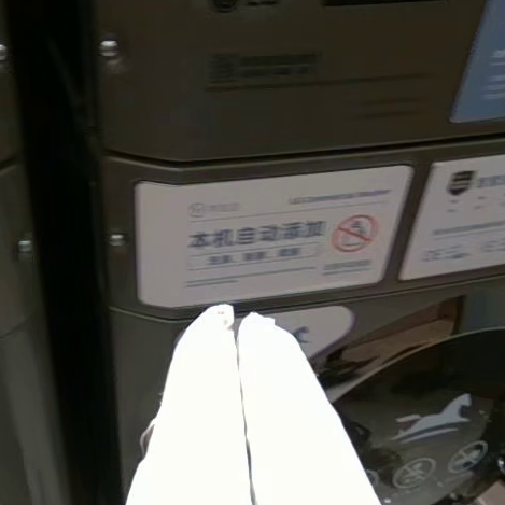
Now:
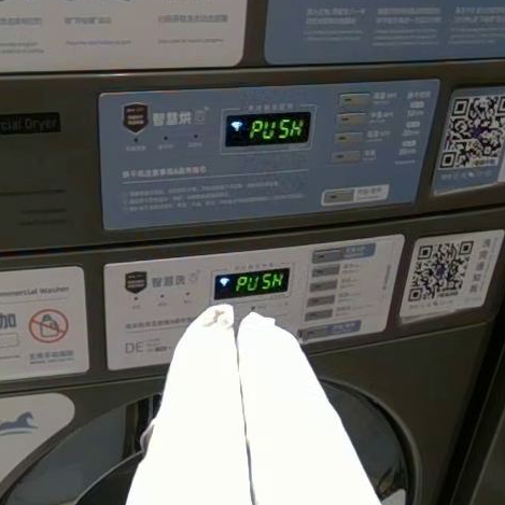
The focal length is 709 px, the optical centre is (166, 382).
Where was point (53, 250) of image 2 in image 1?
[386, 147]
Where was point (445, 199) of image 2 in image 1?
out of view
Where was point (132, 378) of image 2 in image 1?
[419, 288]
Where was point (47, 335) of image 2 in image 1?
[350, 243]
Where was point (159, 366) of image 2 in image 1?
[449, 275]
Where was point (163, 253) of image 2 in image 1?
[498, 148]
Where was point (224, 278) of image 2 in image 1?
out of view
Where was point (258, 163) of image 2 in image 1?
out of view
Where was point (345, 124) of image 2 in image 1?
out of view
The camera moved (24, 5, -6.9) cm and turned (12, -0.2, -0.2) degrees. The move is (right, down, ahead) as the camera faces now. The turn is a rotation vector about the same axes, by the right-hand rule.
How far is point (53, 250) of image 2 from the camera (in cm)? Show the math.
In image 1: (386, 147)
Lens distortion: small
With the camera's turn undone = (386, 147) rotated by (-12, 0.2, 0.2) degrees = (379, 304)
Shift in x = 379 - 53 = 326 px
Pixels from centre = 379 - 166 = 213 px
Depth = (focal length * move right - pixels from centre * move ahead) / shift = (709 * 24 - 213 * (-6.9)) / 326 = (17016 - (-1469.7)) / 326 = 18485.7 / 326 = 56.7 cm
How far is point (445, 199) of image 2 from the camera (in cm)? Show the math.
In image 1: out of view, so can't triangulate
Depth ≈ 63.6 cm
